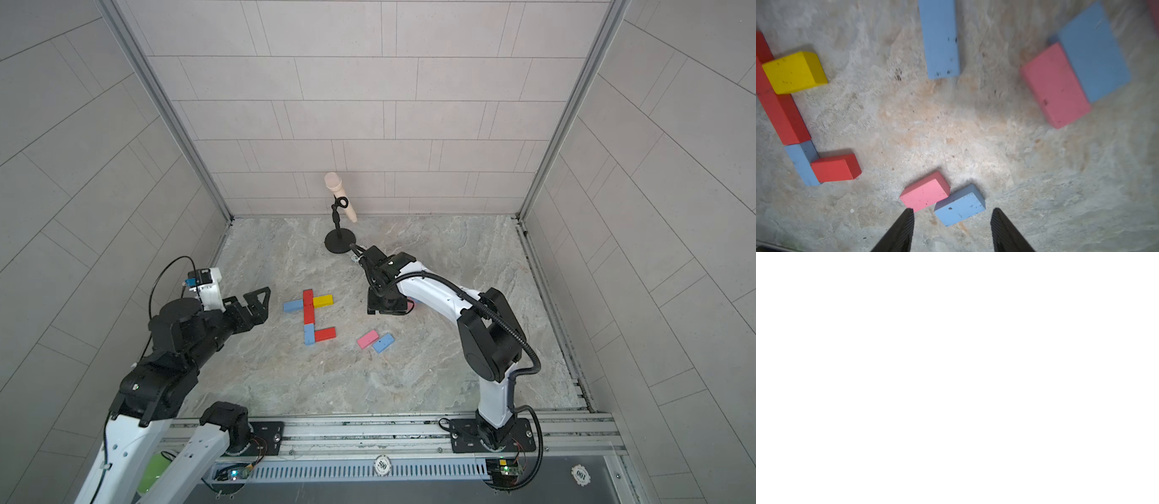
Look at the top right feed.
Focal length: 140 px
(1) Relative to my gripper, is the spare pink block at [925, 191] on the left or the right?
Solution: The spare pink block at [925, 191]? left.
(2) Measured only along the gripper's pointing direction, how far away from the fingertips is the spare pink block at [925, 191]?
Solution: Close to 2.5 in.
